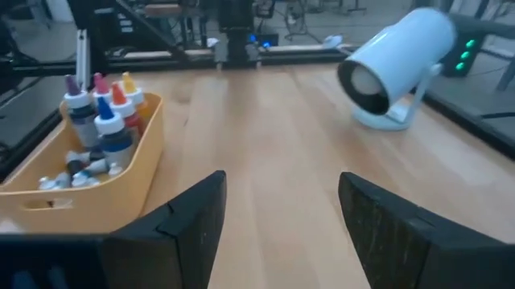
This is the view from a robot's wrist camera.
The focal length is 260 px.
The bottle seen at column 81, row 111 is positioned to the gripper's left.
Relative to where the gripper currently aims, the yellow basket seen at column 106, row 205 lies 15.1 centimetres to the left and 8.1 centimetres down.
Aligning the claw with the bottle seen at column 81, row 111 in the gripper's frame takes 23.9 centimetres to the left and 2.2 centimetres down.
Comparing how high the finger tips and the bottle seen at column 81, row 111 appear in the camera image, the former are lower.
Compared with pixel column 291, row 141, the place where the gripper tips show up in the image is lower.
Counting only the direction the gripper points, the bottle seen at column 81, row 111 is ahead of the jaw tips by 23.2 centimetres.
